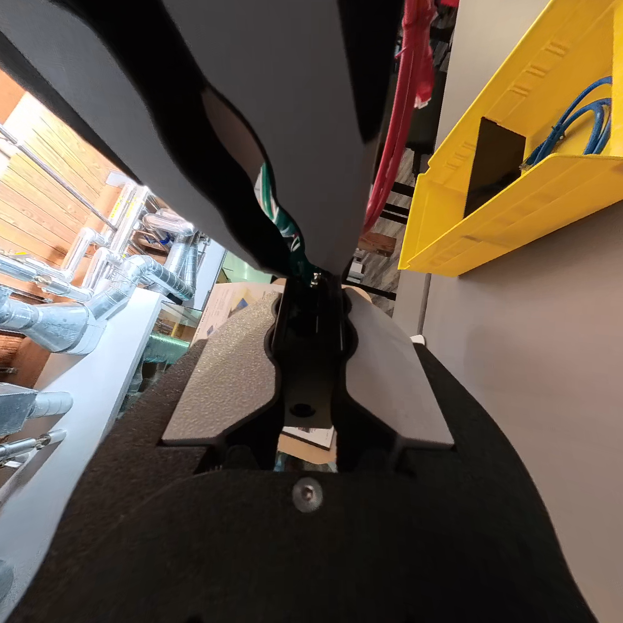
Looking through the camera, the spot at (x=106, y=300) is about 251 cm away.
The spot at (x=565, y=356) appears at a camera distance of 26 cm.
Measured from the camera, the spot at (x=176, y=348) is 454 cm away.
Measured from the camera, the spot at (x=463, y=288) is 45 cm away.
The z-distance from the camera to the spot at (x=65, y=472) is 235 cm.
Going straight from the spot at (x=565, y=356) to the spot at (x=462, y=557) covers 32 cm.
